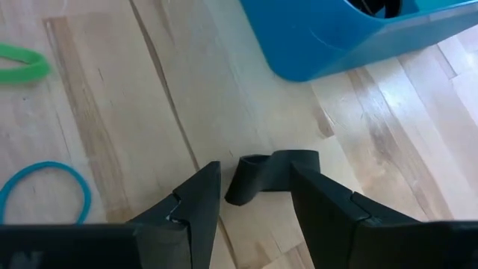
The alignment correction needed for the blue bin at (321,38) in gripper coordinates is 26mm to the right and 57mm up.
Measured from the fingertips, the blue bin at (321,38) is 66mm away.
